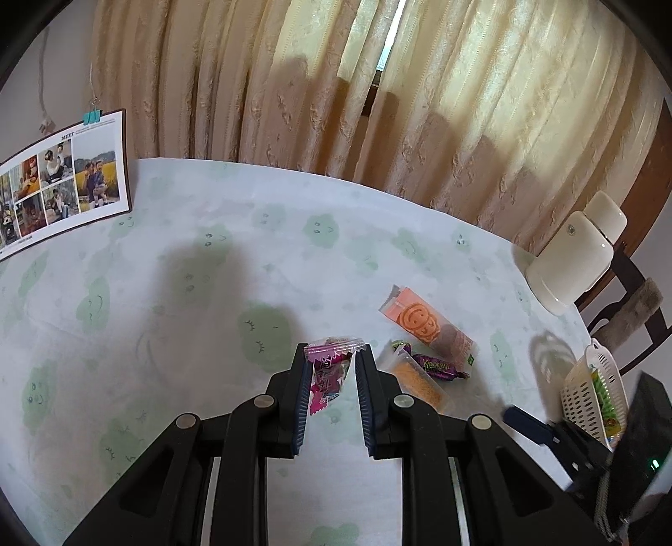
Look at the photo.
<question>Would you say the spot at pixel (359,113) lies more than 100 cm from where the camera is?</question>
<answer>no</answer>
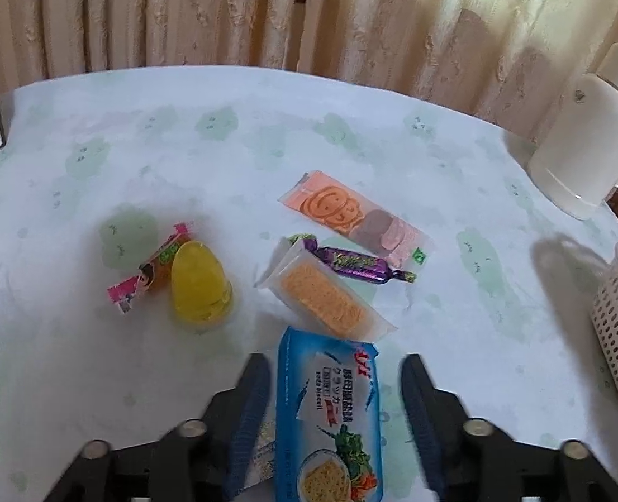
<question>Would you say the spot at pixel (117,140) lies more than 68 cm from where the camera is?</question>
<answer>no</answer>
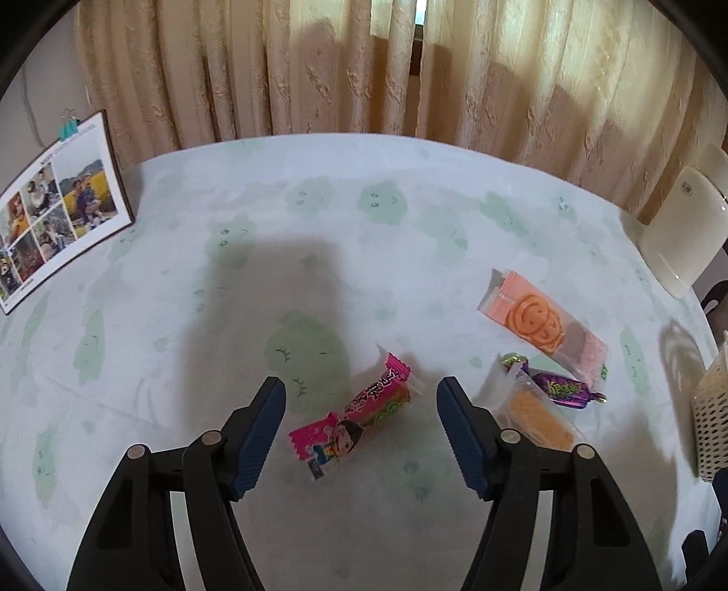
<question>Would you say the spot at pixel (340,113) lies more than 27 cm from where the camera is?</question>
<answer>yes</answer>
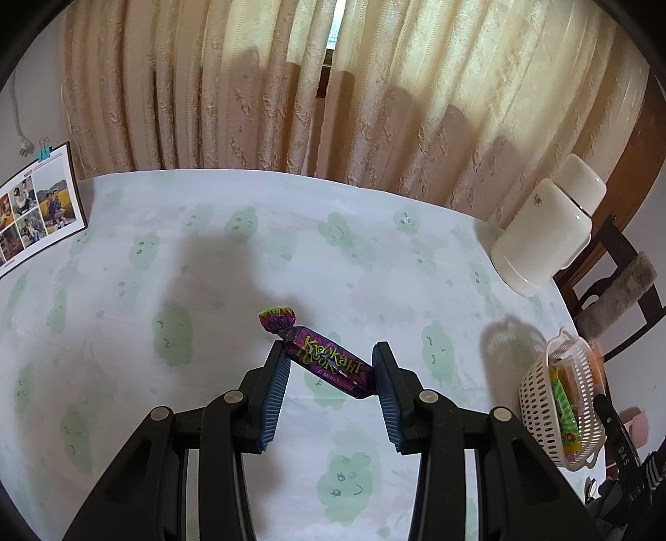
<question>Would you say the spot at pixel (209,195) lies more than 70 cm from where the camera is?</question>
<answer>no</answer>
